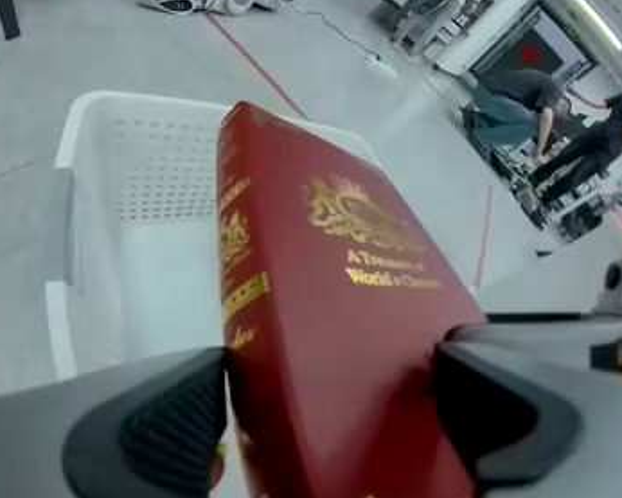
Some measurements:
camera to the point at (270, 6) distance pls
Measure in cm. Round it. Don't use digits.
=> Ninety-three centimetres.
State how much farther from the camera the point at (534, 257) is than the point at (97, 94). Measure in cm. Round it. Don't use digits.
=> One hundred eighteen centimetres.
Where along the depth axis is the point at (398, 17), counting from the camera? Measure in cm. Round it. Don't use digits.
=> Two hundred seventy-seven centimetres.
